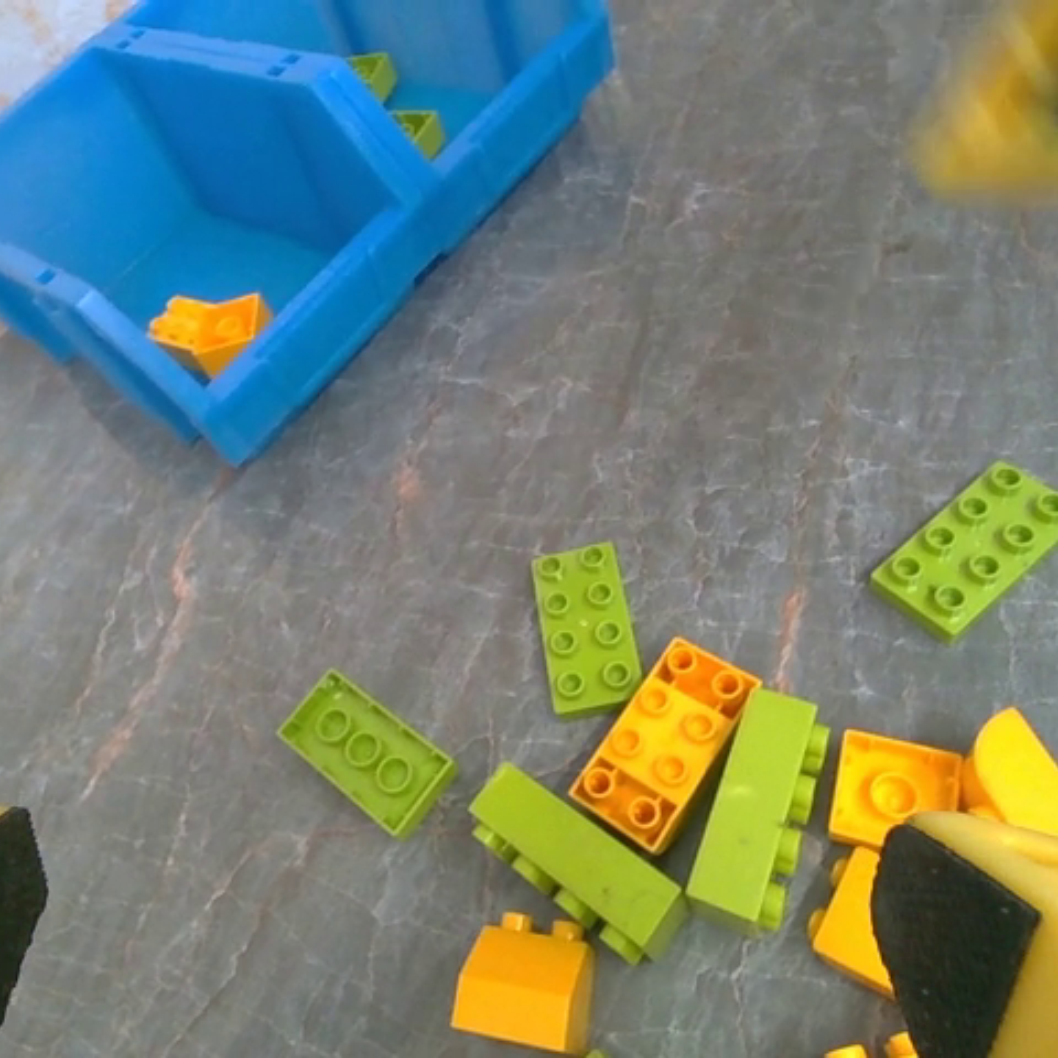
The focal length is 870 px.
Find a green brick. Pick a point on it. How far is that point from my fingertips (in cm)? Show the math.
Where the fingertips would meet: at (458, 851), depth ≈ 9.4 cm
Green brick: at (1003, 523), depth ≈ 28.4 cm
Forward = object depth − fingertip depth = 28.4 − 9.4 = 19.0 cm
Right of the fingertips ≈ 18.2 cm
Down from the fingertips ≈ -3.7 cm
Straight-line distance = √(forward² + right² + down²) = √(19.0² + 18.2² + (-3.7)²) = 26.6 cm
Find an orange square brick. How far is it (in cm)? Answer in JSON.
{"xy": [891, 781], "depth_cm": 25.2}
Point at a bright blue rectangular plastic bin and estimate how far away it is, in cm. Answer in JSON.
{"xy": [190, 159], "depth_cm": 51.6}
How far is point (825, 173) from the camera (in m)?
0.41
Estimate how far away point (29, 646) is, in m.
0.40
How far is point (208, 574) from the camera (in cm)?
39.2
